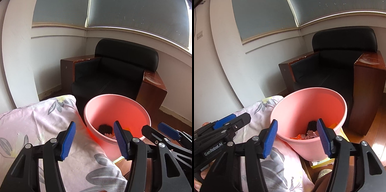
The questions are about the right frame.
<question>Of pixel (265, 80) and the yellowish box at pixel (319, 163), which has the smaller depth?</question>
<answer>the yellowish box at pixel (319, 163)</answer>
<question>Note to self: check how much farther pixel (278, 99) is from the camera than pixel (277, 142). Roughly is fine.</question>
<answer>8 inches</answer>
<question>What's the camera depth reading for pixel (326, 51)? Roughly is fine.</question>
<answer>35 inches</answer>
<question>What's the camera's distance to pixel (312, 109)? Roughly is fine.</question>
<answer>15 inches</answer>
